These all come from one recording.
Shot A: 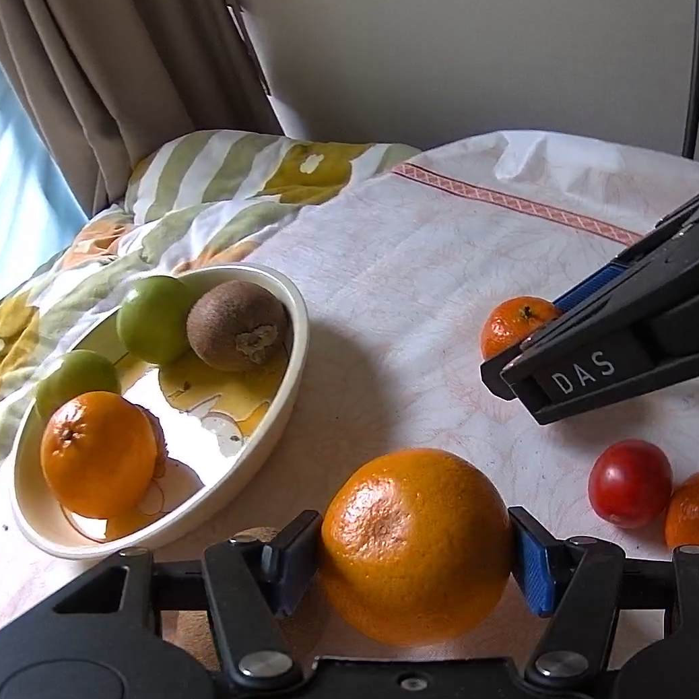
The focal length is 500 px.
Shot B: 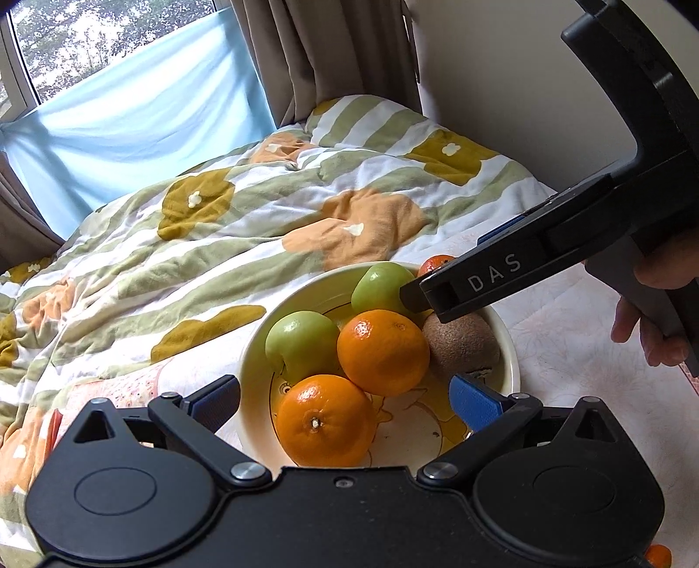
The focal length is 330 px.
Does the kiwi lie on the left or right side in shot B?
right
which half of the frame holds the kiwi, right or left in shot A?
left
